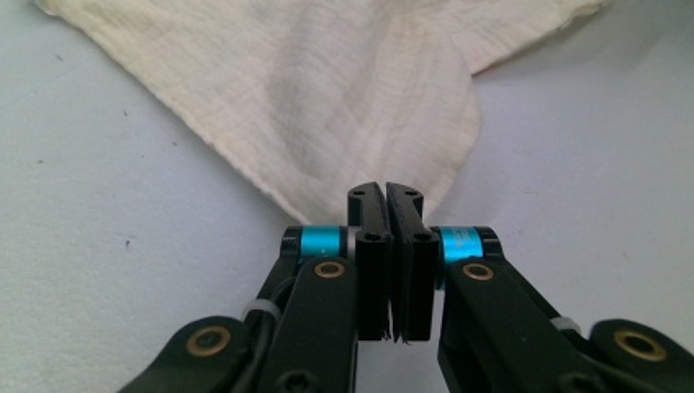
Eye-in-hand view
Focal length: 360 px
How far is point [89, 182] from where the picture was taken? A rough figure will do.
0.14 m.
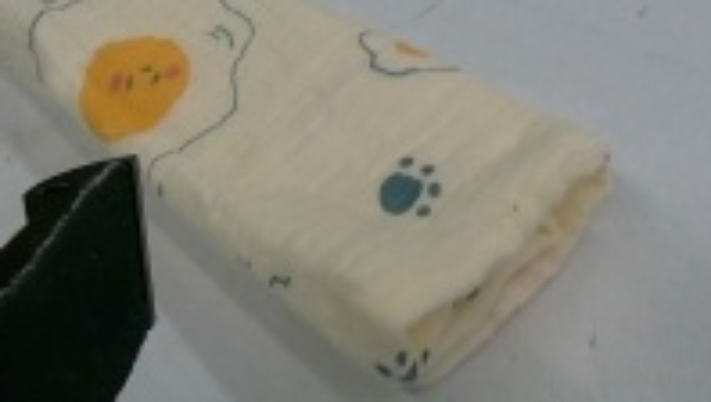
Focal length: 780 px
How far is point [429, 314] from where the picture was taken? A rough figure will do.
0.15 m.
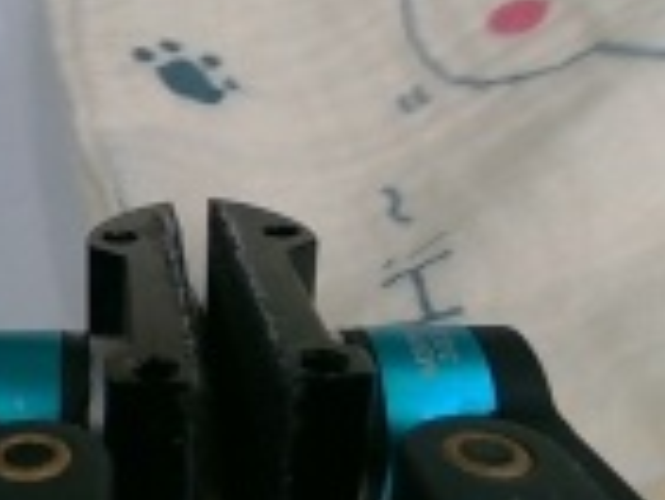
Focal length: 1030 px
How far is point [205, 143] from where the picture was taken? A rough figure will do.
0.17 m.
